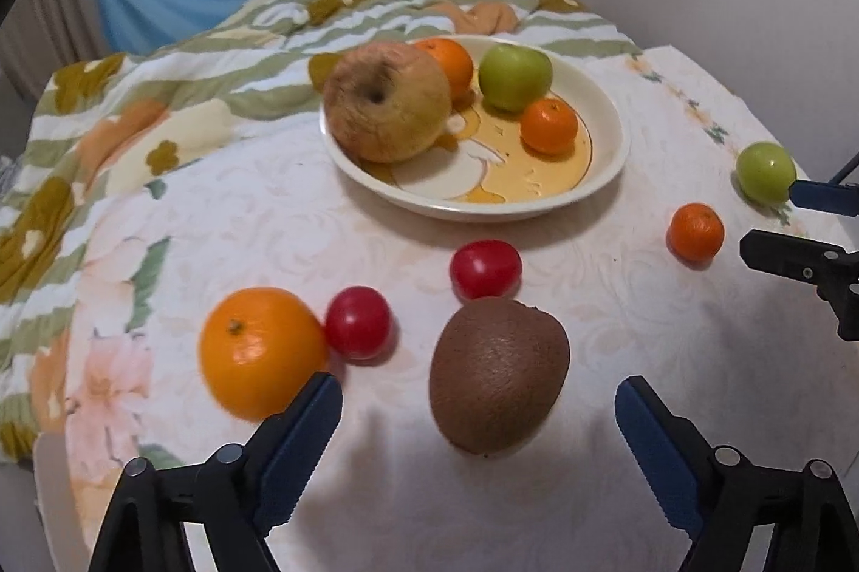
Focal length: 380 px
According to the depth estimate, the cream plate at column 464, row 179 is 21.6cm from the camera.
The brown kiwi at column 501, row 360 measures 5.0cm across.
